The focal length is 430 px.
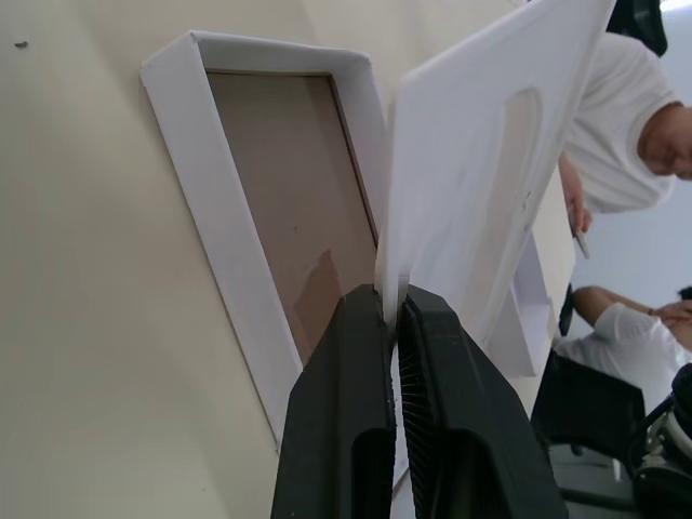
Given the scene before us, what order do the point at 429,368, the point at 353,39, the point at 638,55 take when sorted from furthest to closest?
the point at 638,55 → the point at 353,39 → the point at 429,368

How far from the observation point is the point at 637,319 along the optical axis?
1.18 meters

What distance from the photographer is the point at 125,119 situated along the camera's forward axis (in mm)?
107

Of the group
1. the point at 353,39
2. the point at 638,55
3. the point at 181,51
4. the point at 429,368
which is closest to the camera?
the point at 429,368

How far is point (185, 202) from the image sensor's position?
11.9 centimetres

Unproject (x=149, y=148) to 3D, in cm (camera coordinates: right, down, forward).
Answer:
(-5.2, -3.0, 11.2)

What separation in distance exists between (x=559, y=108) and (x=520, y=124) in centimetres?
3.1

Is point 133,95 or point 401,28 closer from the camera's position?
point 133,95

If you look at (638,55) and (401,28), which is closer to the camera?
(401,28)

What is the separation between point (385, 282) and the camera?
0.284ft

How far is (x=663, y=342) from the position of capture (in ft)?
3.75

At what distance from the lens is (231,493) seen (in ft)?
0.38

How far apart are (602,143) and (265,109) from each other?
1.13 metres

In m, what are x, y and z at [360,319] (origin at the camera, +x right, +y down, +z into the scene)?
(0.002, 0.010, 0.077)

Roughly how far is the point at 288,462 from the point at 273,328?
6.5cm

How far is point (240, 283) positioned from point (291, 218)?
0.04m

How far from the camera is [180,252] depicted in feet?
0.38

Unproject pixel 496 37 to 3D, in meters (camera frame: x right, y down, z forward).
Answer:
(0.028, -0.043, 0.079)

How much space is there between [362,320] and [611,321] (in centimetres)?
136.7

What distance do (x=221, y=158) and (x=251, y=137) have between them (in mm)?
31

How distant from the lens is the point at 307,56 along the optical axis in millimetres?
147

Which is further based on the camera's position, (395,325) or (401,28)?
(401,28)

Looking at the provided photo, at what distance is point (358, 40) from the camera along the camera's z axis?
20.8 centimetres
